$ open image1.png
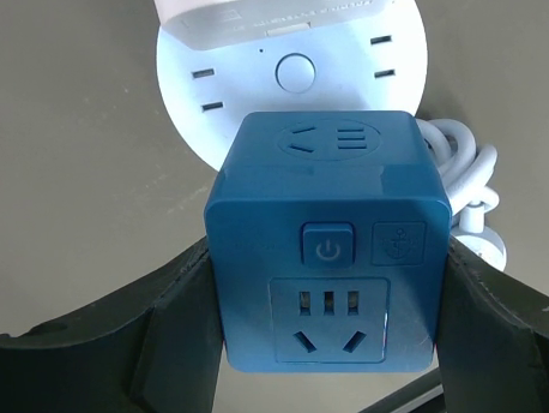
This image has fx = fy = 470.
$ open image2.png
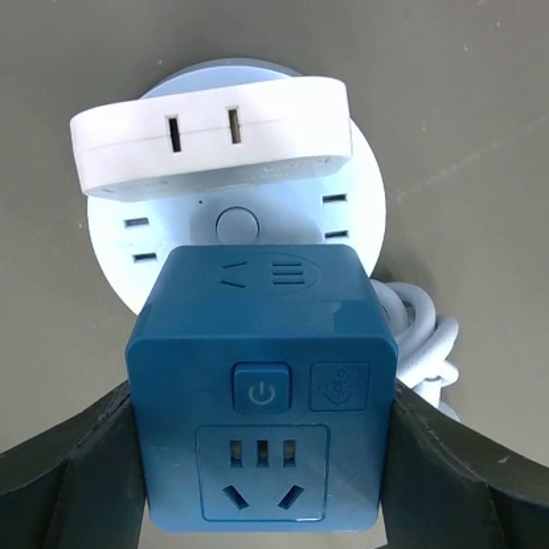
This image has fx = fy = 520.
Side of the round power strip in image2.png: left.
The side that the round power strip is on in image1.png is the right.
